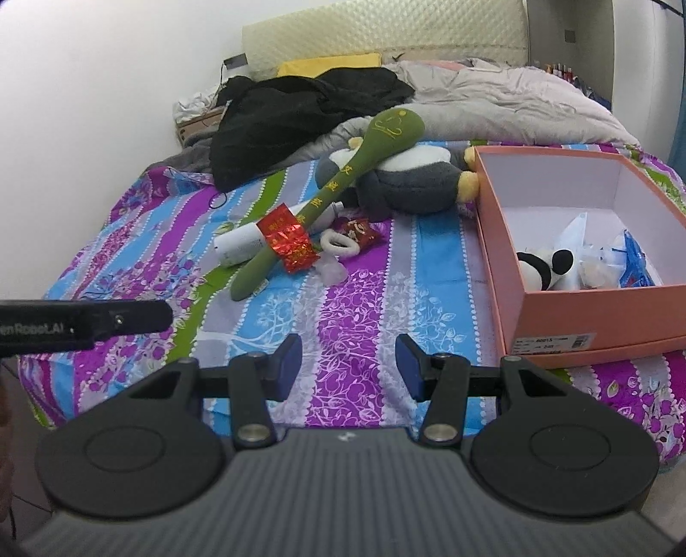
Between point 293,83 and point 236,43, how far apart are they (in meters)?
1.530

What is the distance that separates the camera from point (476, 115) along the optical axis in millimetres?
672

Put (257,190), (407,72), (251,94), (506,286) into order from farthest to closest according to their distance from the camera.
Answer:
1. (407,72)
2. (251,94)
3. (257,190)
4. (506,286)

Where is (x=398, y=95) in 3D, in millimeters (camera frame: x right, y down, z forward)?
(160, -545, 910)

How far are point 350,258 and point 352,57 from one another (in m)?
1.674

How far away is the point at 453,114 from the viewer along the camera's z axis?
0.686 meters

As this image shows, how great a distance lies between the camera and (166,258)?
58.8cm

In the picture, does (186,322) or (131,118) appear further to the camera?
(131,118)

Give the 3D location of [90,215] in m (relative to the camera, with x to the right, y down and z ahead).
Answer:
(-1.248, -0.241, 1.148)

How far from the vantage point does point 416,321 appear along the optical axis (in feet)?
1.232

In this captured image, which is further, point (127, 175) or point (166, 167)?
point (127, 175)

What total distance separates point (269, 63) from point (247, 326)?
195.6cm

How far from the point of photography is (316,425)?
290 millimetres

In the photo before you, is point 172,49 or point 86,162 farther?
point 172,49

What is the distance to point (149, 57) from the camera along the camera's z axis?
133.1 centimetres

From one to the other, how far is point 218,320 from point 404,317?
0.834 ft

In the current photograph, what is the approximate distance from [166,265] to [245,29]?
1.889m

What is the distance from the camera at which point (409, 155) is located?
506 millimetres

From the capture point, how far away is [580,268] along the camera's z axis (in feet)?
1.111

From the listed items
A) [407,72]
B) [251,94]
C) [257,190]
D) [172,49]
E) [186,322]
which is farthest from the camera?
[172,49]

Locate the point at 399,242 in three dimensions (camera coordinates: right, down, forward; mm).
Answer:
(81, -36, 504)

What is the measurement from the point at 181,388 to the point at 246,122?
783 millimetres

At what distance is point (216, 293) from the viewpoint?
459 millimetres
